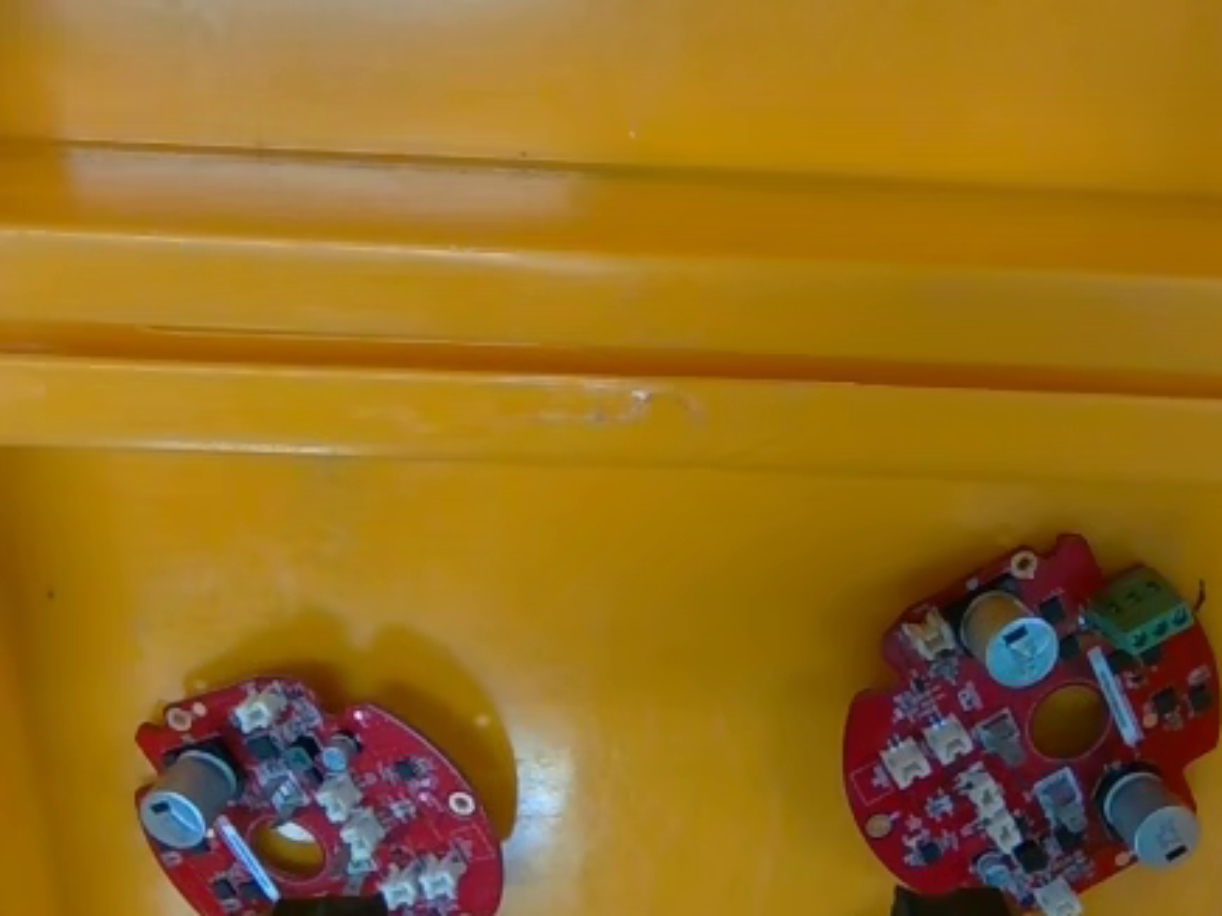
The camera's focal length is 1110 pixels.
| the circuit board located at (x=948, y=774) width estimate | 9 centimetres |
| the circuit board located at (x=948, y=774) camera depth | 25 centimetres |
